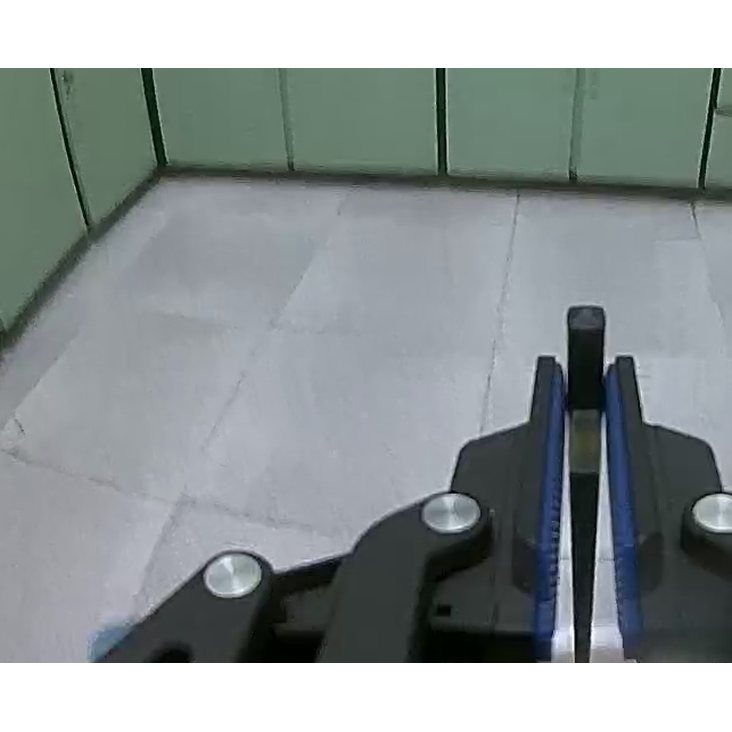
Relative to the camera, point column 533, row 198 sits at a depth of 1.9 m.
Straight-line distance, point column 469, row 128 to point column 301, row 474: 1.1 m.
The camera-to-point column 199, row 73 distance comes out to 1.9 m.
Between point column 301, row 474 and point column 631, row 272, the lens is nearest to point column 301, row 474.
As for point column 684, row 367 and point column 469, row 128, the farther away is point column 469, row 128.
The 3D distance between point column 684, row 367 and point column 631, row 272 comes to 0.4 m.
